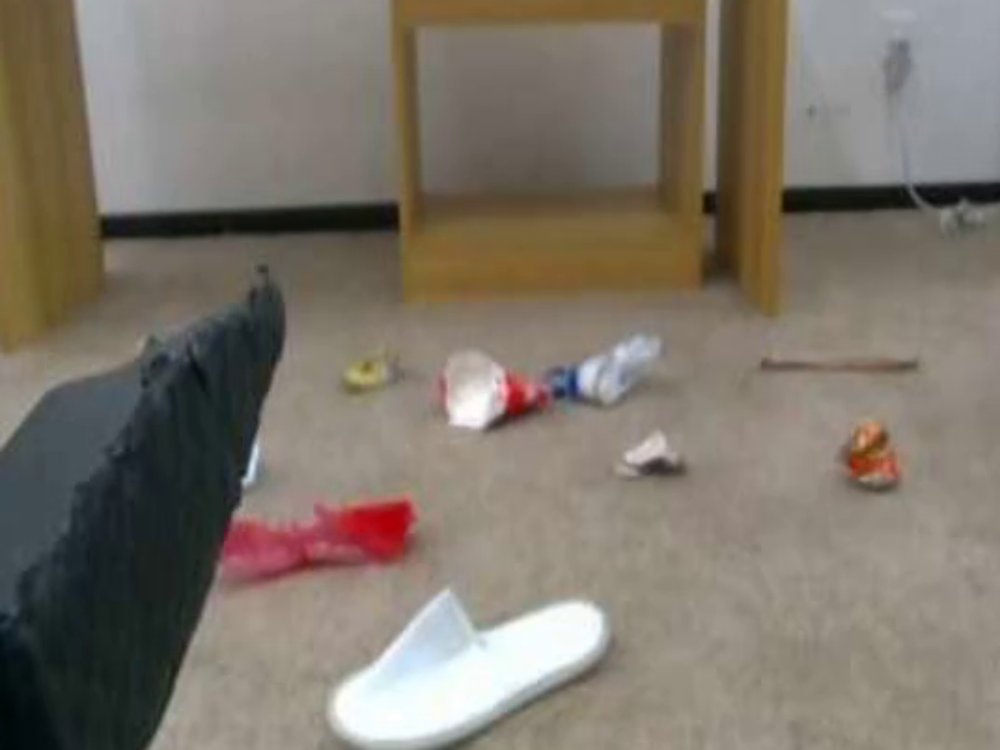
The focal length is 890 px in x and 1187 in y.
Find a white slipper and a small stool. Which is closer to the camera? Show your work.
White slipper: at (448, 678), depth ≈ 78.6 cm
Small stool: at (579, 239), depth ≈ 177.5 cm
Depths: 78.6 < 177.5
Closer: white slipper
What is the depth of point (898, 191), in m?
2.302
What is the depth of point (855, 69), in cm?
223.2
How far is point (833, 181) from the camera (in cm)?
227.8
